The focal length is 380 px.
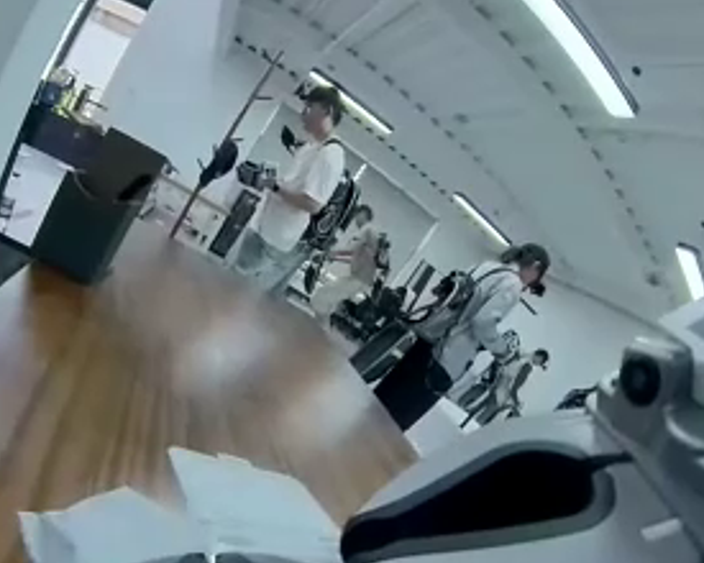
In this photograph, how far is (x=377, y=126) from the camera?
4491 millimetres

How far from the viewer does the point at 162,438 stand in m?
0.23

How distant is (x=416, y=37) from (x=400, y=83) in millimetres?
825

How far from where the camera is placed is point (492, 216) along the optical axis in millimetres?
4915

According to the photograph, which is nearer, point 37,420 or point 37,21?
point 37,420

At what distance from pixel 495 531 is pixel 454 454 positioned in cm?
5.0

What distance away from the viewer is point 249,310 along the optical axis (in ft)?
2.21

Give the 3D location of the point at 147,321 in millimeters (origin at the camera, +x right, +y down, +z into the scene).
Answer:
(-213, 38, 370)

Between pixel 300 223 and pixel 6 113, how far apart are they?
1454mm

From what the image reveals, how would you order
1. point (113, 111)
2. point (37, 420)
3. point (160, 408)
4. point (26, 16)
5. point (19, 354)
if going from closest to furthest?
point (37, 420)
point (19, 354)
point (160, 408)
point (26, 16)
point (113, 111)

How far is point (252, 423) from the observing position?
1.089ft

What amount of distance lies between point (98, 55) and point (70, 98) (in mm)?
4698

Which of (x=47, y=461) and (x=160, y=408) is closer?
(x=47, y=461)

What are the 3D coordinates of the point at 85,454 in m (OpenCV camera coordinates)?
(-0.142, 0.095, 0.163)

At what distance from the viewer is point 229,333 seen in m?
0.50

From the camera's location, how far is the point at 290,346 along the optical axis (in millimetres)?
644

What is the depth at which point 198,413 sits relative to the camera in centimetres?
28.4

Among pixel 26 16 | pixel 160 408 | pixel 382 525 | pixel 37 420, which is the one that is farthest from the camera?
pixel 26 16

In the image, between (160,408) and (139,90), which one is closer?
(160,408)

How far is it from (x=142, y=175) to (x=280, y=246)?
1641 millimetres

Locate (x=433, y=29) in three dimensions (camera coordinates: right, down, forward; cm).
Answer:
(72.1, -189.1, 293.5)

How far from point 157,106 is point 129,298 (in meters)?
5.28

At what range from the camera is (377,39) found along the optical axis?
11.376 ft
